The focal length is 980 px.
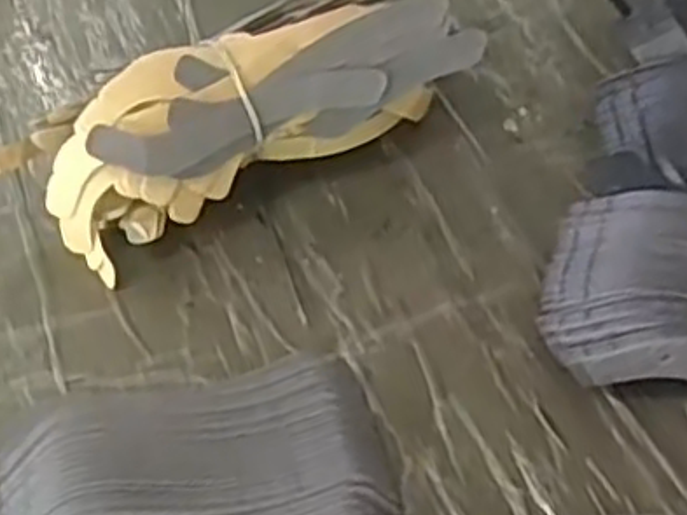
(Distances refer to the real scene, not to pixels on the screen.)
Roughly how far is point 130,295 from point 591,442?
0.228 meters

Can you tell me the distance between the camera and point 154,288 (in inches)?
19.27

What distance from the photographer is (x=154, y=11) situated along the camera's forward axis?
617 millimetres

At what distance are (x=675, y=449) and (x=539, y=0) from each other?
0.298m

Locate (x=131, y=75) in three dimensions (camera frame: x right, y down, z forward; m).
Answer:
(-0.103, -0.088, 0.474)

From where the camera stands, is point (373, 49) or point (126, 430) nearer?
point (126, 430)

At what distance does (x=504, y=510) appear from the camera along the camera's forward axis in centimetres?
42.6

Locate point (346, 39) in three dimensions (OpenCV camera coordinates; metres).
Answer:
(0.000, -0.108, 0.500)

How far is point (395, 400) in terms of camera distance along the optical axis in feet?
1.494

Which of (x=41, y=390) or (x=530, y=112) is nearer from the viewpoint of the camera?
(x=41, y=390)

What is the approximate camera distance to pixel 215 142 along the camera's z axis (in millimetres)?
483

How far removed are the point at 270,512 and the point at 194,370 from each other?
0.301 ft

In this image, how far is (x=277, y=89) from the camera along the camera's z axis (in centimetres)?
49.1

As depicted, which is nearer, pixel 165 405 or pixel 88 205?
pixel 165 405

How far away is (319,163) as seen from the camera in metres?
0.544

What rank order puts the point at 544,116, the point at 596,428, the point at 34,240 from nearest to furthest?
the point at 596,428
the point at 34,240
the point at 544,116

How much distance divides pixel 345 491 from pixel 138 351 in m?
0.128

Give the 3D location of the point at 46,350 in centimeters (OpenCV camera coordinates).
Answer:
(-14.5, 4.5, 46.2)

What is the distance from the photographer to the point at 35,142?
47.5 centimetres

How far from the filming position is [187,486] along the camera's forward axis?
0.397 m

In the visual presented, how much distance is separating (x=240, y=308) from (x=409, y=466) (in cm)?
11.6

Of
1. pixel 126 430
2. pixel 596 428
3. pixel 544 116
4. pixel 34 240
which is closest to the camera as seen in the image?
pixel 126 430

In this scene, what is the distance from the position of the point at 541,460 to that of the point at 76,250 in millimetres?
244
